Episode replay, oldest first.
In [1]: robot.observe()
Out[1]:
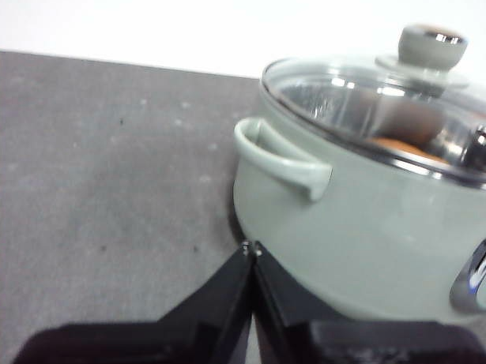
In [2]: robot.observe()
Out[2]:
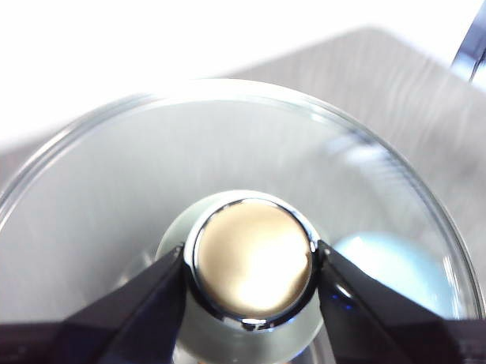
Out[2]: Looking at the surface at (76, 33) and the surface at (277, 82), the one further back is the surface at (277, 82).
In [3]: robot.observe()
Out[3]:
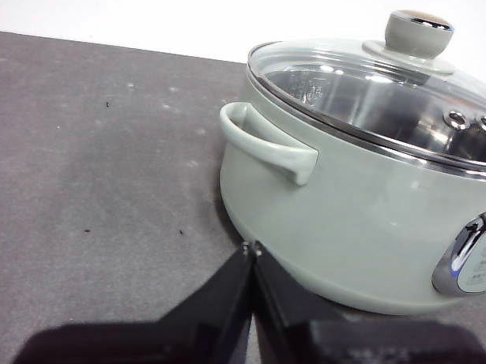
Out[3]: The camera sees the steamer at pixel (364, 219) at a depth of 0.216 metres.
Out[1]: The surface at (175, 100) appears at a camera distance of 0.592 metres.
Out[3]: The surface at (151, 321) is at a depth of 0.239 metres.
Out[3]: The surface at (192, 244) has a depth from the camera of 0.303 metres.
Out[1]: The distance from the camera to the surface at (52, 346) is 0.054 metres.
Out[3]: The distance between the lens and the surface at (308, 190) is 0.227 metres.
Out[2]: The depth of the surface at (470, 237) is 0.585 metres.
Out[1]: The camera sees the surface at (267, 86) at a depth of 0.266 metres.
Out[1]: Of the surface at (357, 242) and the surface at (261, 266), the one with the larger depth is the surface at (357, 242).
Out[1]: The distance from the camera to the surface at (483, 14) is 0.824 metres.
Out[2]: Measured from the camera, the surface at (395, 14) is 1.059 metres away.
